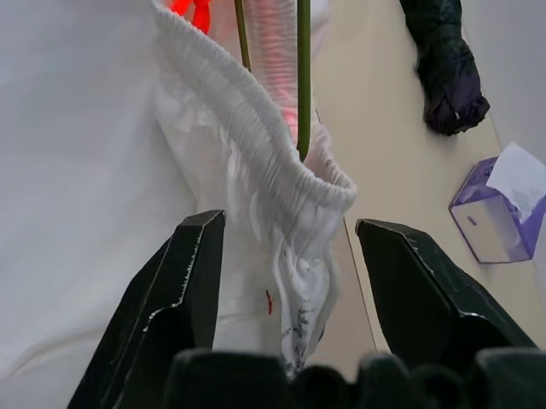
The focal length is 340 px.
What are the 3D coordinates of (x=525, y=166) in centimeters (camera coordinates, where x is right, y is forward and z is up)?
(31.9, 41.7, 4.3)

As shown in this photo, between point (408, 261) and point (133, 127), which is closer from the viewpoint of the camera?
point (408, 261)

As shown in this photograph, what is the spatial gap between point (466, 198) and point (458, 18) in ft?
0.756

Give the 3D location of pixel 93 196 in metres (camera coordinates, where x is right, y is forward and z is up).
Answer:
(-0.099, 0.187, 0.003)

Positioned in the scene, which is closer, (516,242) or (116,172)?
(116,172)

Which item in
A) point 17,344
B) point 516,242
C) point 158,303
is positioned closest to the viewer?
point 158,303

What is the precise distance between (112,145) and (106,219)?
0.043 meters

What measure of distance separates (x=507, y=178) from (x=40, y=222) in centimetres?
45.7

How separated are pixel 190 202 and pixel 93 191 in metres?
0.055

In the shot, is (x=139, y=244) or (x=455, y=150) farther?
(x=455, y=150)

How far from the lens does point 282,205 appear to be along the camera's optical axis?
93mm

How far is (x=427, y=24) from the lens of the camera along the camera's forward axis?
1.401 ft

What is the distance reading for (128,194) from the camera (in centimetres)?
19.3

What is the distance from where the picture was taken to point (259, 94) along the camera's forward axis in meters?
0.097

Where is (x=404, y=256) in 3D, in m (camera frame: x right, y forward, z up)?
(0.030, 0.074, -0.012)

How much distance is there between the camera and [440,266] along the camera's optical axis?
0.068 metres

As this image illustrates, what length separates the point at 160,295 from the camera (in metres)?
0.061

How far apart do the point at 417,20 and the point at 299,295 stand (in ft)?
1.535

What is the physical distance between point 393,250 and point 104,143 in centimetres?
17.3

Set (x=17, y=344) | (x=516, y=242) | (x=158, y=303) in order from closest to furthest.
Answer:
(x=158, y=303) < (x=17, y=344) < (x=516, y=242)

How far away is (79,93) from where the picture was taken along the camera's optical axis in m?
0.193

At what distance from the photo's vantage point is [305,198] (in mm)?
88

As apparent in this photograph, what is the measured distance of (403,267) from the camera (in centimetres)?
7.4
